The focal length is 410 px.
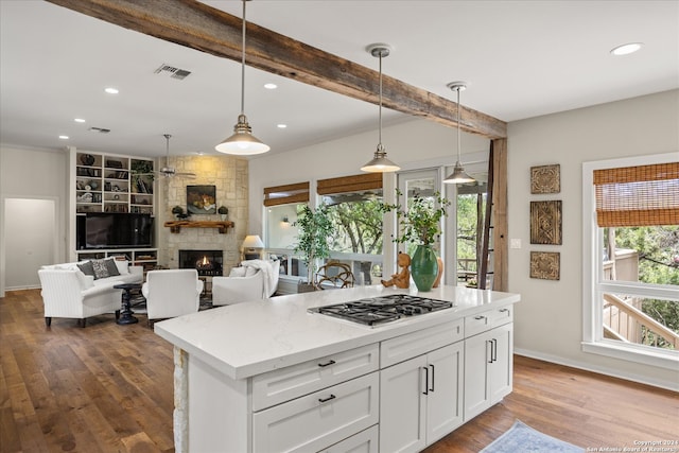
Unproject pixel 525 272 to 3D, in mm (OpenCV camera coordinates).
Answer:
(2051, 503, 4477)

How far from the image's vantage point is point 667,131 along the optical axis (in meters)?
3.56

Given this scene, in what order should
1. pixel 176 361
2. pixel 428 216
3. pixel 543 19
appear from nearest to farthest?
pixel 176 361
pixel 543 19
pixel 428 216

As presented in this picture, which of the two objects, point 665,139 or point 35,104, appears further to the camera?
point 35,104

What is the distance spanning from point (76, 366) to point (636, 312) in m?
5.41

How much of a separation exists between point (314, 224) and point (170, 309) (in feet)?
8.17

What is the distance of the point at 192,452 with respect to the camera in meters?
1.97

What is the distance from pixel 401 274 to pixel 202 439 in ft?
6.58

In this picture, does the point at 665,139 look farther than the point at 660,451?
Yes

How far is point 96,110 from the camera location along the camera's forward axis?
16.6ft

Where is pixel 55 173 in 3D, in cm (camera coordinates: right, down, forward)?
(-568, -106, 813)

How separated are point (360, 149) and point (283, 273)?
10.1 ft

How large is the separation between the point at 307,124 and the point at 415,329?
13.1ft

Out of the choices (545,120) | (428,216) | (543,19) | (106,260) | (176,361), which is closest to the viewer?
(176,361)

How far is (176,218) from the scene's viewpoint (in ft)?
27.5

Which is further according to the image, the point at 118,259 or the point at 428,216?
the point at 118,259

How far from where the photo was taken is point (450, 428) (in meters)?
2.53

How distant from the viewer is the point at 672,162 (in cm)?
354

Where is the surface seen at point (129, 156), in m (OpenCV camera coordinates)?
(-4.33, -1.45, 8.41)

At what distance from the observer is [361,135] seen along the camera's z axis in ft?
19.9

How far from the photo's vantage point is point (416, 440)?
2.28 meters

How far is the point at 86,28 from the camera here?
293 centimetres

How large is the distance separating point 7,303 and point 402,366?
7.69 metres
